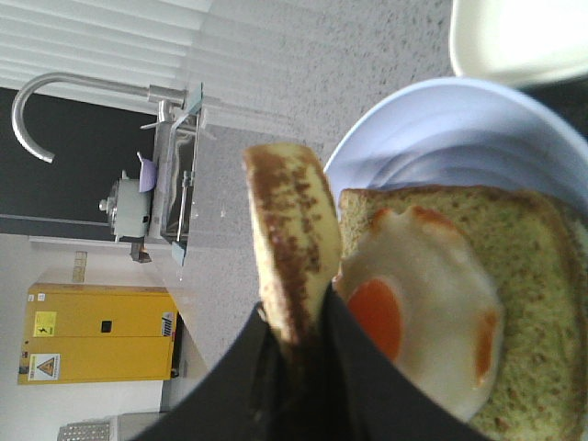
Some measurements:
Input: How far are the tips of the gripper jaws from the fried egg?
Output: 2.6 inches
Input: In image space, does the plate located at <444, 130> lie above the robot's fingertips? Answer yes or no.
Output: Yes
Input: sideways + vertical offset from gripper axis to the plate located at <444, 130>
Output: 2.5 inches to the right, 1.3 inches up
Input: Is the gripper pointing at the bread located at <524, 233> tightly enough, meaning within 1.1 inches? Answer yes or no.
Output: No
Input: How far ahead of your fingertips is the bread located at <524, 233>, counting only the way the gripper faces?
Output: 1.1 inches
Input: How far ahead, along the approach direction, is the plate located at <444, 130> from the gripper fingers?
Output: 4.1 inches
